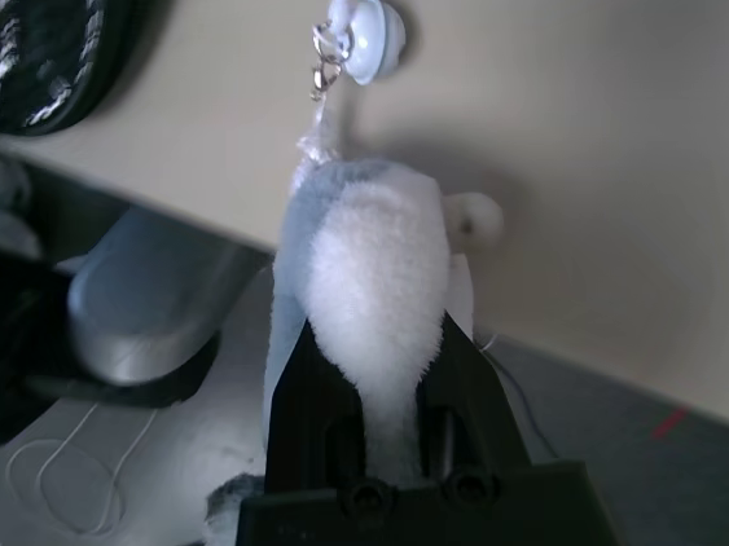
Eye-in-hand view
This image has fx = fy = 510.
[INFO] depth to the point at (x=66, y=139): 195 mm
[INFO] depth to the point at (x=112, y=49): 169 mm
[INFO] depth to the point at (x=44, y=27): 166 mm
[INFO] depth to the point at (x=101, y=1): 160 mm
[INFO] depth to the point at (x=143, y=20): 174 mm
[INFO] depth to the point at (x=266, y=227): 191 mm
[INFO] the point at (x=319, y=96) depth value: 167 mm
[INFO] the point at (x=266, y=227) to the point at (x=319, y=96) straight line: 52 mm
